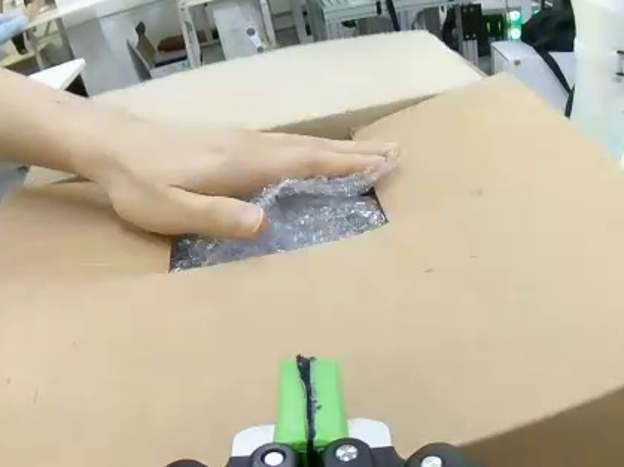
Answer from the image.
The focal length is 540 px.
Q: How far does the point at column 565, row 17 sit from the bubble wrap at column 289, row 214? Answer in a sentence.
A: The actual distance between the bubble wrap at column 289, row 214 and the point at column 565, row 17 is close to 202.3 cm.
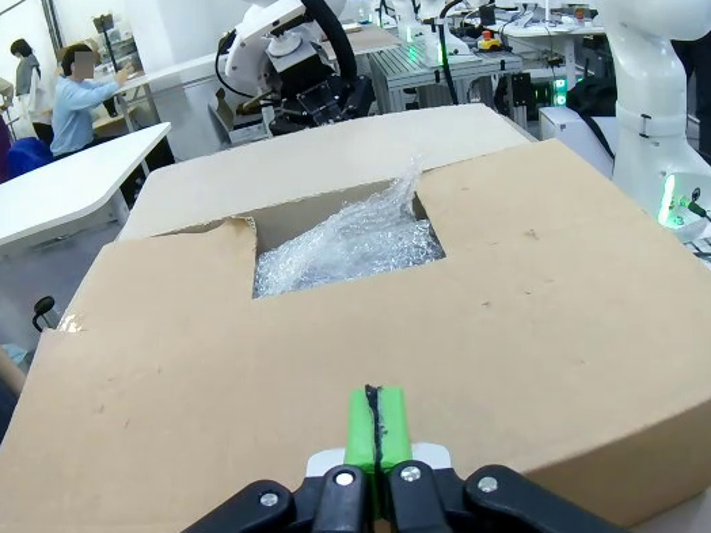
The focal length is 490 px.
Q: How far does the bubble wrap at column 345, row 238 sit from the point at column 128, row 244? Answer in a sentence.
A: The actual distance between the point at column 128, row 244 and the bubble wrap at column 345, row 238 is close to 15.9 cm.
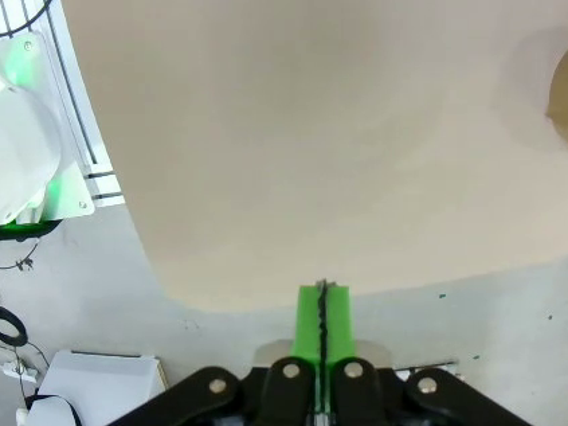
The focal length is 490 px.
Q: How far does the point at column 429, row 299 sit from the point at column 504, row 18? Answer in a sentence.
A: The actual distance between the point at column 504, row 18 and the point at column 429, row 299 is close to 143.3 cm.
